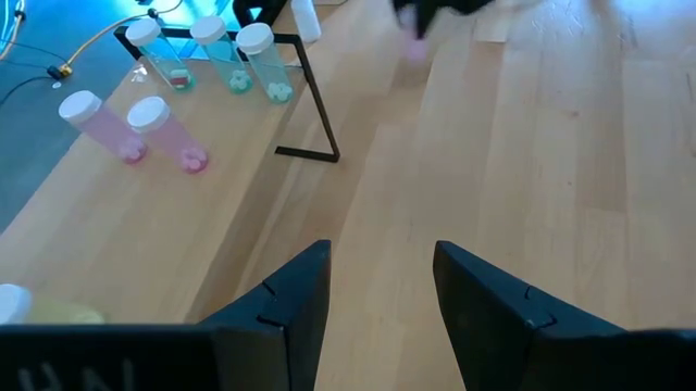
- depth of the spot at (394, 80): 50.0 cm
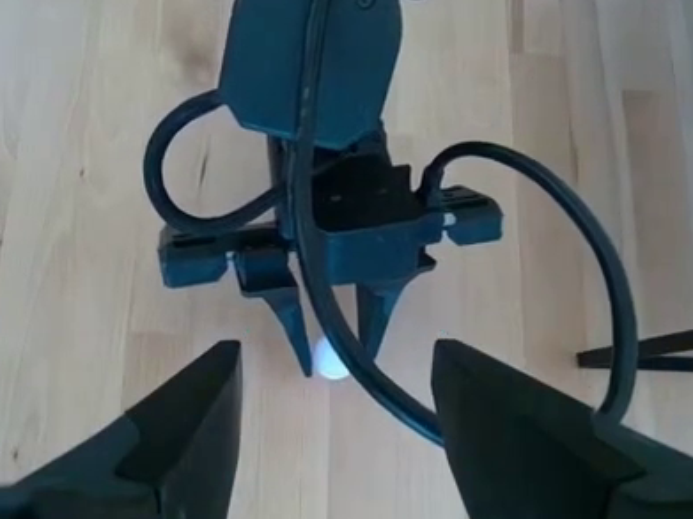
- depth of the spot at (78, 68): 42.2 cm
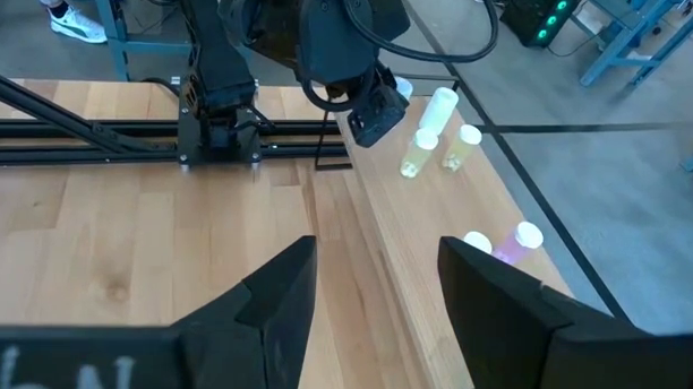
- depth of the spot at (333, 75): 27.4 cm
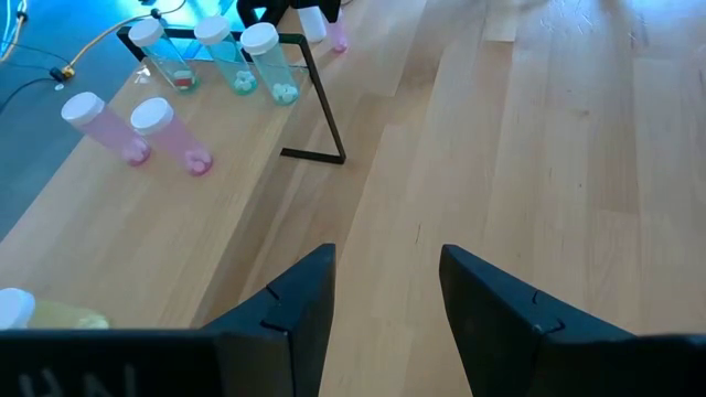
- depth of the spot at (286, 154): 47.1 cm
